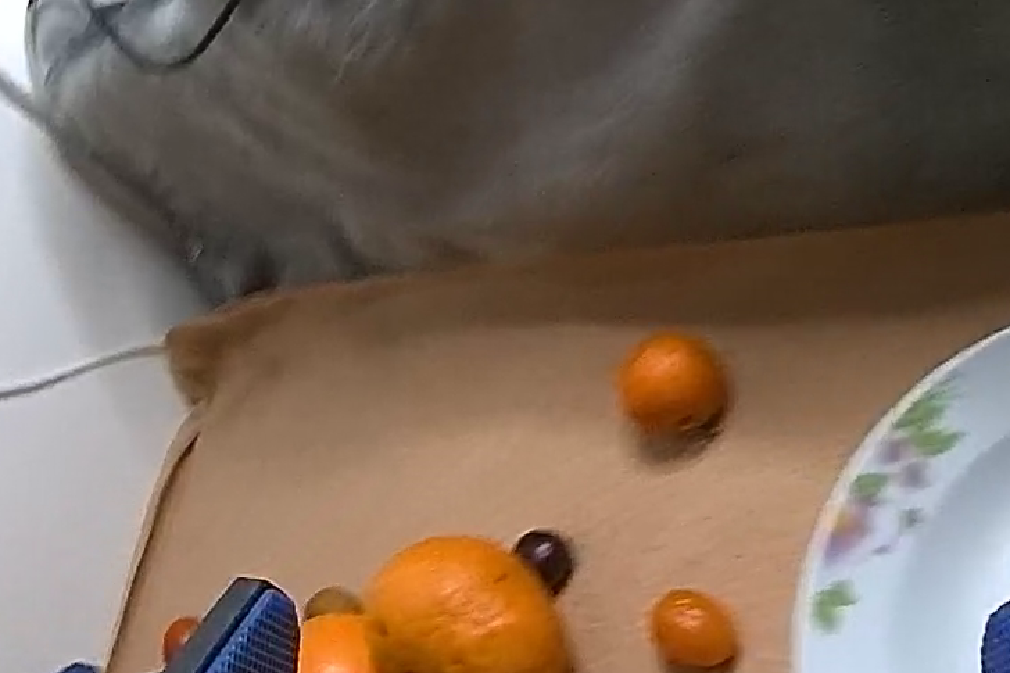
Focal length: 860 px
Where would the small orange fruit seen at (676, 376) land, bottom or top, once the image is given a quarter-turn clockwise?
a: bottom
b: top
a
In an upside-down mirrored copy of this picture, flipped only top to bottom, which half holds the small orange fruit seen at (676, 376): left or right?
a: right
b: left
a
